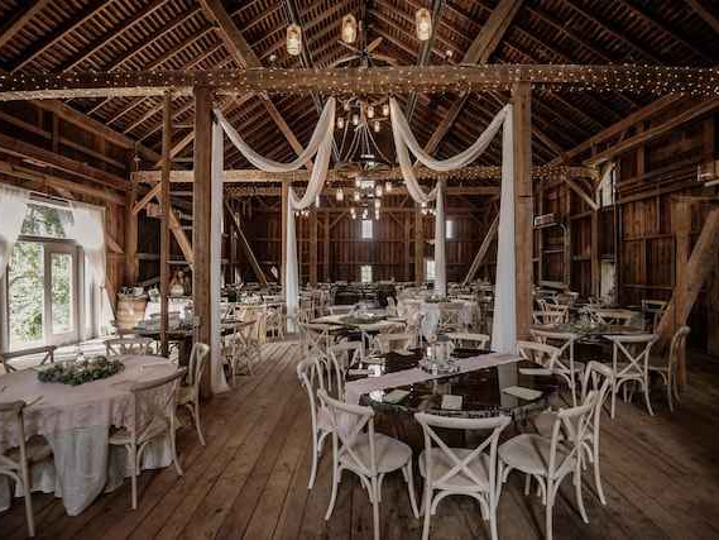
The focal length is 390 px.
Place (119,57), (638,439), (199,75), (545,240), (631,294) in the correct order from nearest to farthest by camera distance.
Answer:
1. (638,439)
2. (199,75)
3. (119,57)
4. (631,294)
5. (545,240)

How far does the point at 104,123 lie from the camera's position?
872cm

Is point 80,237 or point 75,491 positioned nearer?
point 75,491

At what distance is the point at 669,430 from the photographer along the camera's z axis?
3658mm

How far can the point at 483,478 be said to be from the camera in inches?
85.7

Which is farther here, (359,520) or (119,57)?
(119,57)

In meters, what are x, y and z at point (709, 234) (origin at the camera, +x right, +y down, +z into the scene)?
(4.51, -0.45, 4.86)

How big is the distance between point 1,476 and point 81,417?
0.72 metres

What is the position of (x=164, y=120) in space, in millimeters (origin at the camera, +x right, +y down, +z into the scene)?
(-2381, -1830, 4785)

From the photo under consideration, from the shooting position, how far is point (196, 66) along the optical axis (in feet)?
26.2

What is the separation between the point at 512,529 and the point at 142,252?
10928 mm

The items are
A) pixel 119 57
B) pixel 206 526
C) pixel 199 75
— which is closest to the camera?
pixel 206 526

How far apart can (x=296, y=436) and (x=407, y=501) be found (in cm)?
139

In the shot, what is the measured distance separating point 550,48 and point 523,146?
156 inches

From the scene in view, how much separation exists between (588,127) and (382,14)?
18.4 feet

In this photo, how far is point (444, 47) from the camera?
8973 millimetres

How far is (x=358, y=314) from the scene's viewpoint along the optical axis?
5873 millimetres

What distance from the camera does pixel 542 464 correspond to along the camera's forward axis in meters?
2.29

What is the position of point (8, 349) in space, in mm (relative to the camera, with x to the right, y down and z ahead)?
(-6108, 1387, 6854)

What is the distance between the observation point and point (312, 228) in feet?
42.2

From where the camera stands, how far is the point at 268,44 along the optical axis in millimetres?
8531

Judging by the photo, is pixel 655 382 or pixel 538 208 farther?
pixel 538 208

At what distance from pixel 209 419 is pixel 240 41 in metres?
5.26
